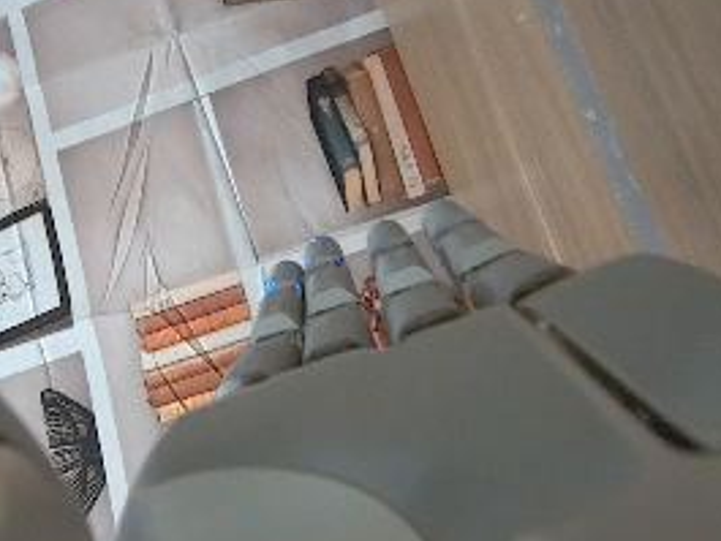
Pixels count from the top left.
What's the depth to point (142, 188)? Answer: About 525mm.
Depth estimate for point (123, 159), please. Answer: About 527mm.
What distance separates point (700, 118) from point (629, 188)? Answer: About 59mm.
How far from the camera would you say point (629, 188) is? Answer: About 279mm.
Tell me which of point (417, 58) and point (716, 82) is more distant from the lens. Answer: Point (417, 58).
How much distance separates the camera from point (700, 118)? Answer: About 222mm.
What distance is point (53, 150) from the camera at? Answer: About 525mm.
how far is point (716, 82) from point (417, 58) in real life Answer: About 312mm.
